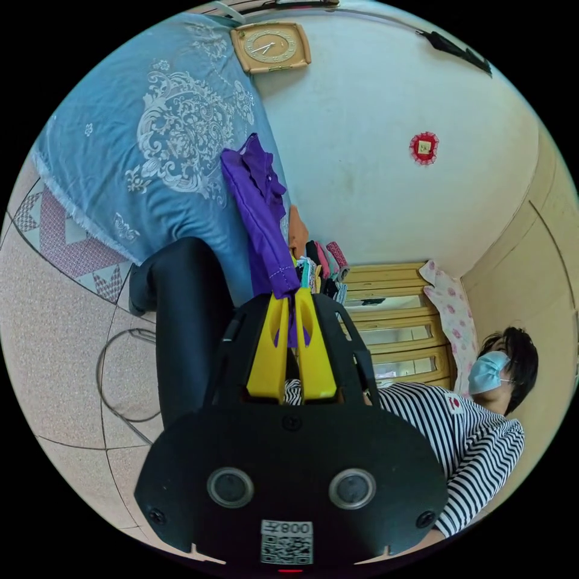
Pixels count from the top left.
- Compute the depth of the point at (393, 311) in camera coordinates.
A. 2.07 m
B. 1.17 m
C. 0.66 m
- A
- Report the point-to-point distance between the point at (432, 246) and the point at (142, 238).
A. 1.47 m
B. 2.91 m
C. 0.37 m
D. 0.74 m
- B
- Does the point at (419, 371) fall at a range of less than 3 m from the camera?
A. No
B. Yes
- B
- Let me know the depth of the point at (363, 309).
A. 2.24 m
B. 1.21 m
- A
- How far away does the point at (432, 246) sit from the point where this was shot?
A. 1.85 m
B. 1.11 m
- A
